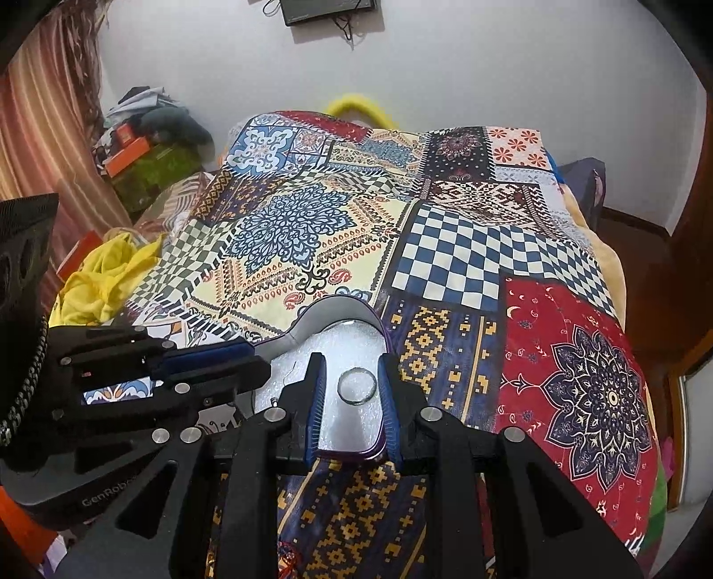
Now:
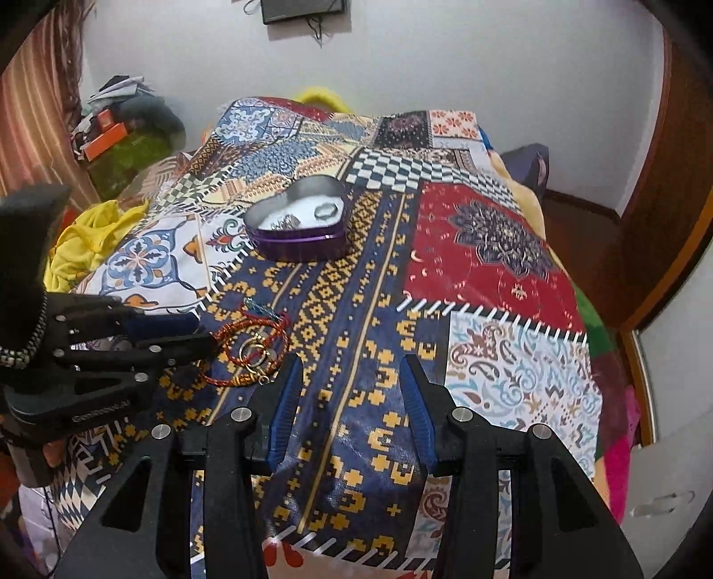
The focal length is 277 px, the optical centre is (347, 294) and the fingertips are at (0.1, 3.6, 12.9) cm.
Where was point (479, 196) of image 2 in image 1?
[577, 304]
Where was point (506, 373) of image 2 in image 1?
out of view
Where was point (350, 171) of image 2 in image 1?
[399, 263]
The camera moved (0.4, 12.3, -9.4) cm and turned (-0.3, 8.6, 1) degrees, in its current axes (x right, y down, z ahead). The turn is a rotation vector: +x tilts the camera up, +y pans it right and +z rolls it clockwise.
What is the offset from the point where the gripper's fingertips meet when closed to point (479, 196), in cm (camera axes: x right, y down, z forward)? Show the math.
Same point in image 1: (577, 304)
Lens distortion: too large to triangulate
Estimated depth: about 28.4 cm
Right of the camera: about 15.5 cm
Down from the camera: about -11.6 cm
From the fingertips = (right, down, depth) - fingertips = (15.5, -11.6, 28.4) - (0.1, 3.6, 12.9) = (15.4, -15.2, 15.5) cm
If I closed now, would that point be between the fingertips? no
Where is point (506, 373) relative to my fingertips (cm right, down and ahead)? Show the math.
Same point in image 1: out of view, so can't triangulate
Estimated depth: about 13.7 cm
Right of the camera: about 9.2 cm
Down from the camera: about 4.6 cm
From the fingertips = (right, down, depth) - fingertips = (9.2, 4.6, 13.7) - (0.1, 3.6, 12.9) = (9.1, 1.0, 0.8) cm
If I closed now, would that point be between the fingertips? no
